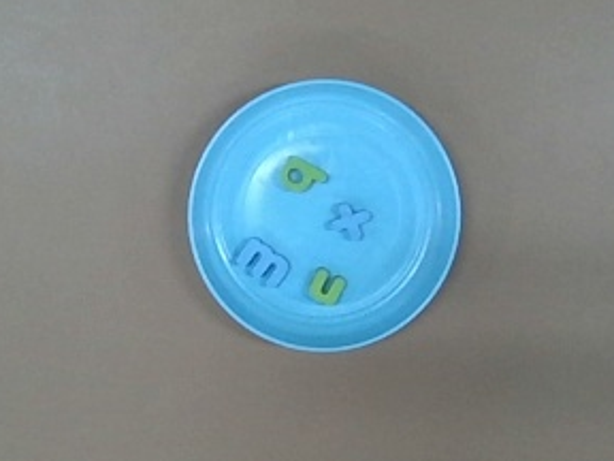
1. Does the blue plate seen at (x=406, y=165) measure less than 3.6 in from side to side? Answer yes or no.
no
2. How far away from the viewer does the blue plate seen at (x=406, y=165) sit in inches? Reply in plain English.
Measured from the camera, the blue plate seen at (x=406, y=165) is 24.4 in away.
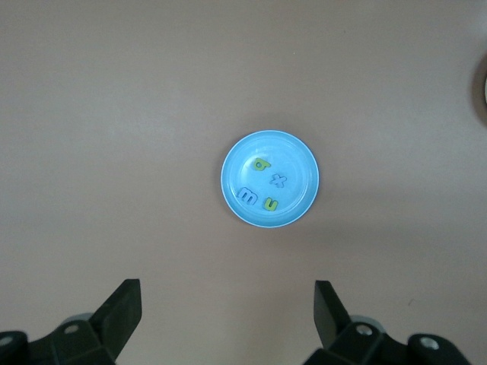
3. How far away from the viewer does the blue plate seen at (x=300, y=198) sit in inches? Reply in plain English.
Measured from the camera, the blue plate seen at (x=300, y=198) is 24.4 in away.
